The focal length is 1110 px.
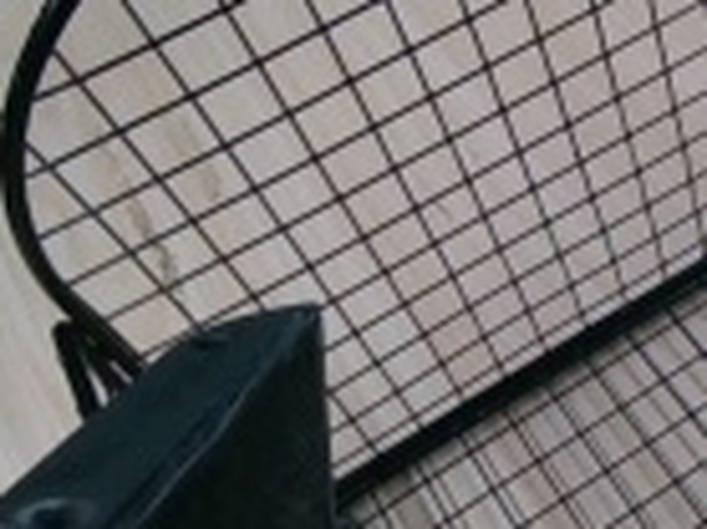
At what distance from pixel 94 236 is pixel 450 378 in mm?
153

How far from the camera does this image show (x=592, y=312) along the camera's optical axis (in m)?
0.30

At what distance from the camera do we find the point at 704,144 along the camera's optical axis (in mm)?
324

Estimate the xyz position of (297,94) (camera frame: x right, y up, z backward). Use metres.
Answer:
(-0.017, 0.059, -0.404)

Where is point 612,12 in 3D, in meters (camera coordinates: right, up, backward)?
(0.089, 0.087, -0.374)

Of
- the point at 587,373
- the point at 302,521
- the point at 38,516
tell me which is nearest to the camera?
the point at 38,516

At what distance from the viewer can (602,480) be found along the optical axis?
0.884 ft

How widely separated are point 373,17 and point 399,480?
19.2cm

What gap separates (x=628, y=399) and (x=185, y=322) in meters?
0.14

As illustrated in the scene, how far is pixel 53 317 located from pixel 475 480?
6.08 inches

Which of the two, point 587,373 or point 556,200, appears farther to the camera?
point 556,200

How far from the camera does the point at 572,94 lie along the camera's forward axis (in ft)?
1.17

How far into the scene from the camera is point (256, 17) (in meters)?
0.44

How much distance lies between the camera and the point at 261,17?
0.44m

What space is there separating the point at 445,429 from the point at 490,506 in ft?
0.08

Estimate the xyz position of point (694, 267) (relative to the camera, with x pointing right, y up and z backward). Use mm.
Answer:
(93, -1, -293)

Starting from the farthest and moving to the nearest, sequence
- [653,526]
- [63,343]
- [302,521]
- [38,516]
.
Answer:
1. [653,526]
2. [63,343]
3. [302,521]
4. [38,516]

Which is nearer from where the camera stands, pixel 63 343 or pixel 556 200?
pixel 63 343

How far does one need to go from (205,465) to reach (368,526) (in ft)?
0.72

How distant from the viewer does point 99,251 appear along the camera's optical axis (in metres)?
0.39

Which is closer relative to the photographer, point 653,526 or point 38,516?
point 38,516

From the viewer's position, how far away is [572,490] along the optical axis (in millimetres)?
269

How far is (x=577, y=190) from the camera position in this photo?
0.33m
